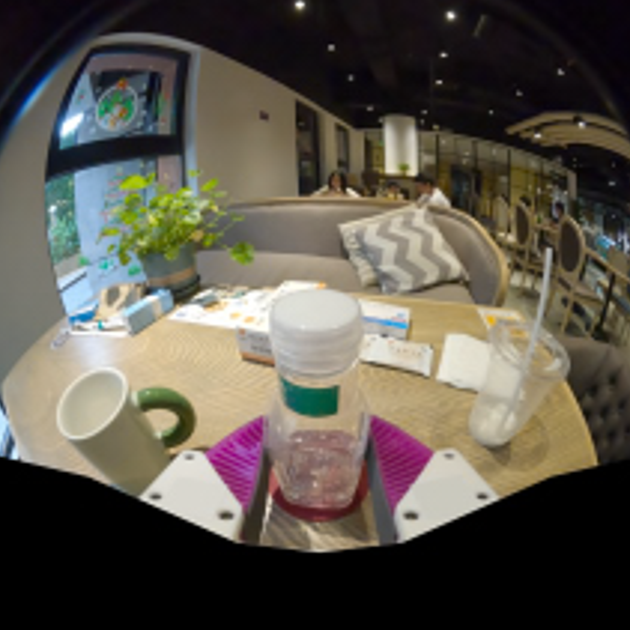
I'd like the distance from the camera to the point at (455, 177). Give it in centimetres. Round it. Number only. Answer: 470
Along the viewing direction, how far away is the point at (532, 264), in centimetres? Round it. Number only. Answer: 186
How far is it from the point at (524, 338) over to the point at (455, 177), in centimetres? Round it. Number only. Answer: 629
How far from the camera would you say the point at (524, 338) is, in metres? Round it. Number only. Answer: 0.17
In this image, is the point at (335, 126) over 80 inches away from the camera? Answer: yes
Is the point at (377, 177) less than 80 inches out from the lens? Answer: no
